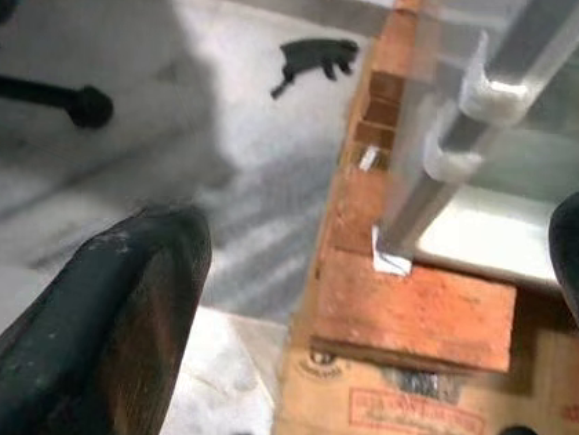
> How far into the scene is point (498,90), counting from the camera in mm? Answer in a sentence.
From the lens, point (498,90) is about 259 mm away.
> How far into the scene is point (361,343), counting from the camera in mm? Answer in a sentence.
From the lens, point (361,343) is about 561 mm away.
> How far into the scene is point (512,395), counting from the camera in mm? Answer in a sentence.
From the lens, point (512,395) is about 706 mm away.
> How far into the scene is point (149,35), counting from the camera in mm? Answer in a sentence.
From the lens, point (149,35) is about 866 mm away.
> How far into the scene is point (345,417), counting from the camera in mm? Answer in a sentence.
From the lens, point (345,417) is about 698 mm away.
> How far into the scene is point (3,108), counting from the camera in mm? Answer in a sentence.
From the lens, point (3,108) is about 853 mm away.
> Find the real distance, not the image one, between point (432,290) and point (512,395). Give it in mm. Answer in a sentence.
The distance of point (432,290) from point (512,395) is about 248 mm.
